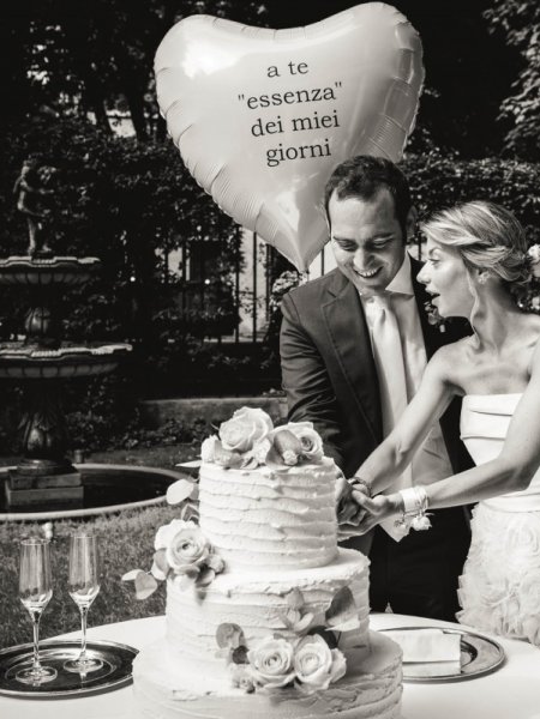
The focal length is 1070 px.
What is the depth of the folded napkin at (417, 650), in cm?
273.2
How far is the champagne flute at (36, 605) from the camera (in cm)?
280.3
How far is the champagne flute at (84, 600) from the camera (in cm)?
284.0
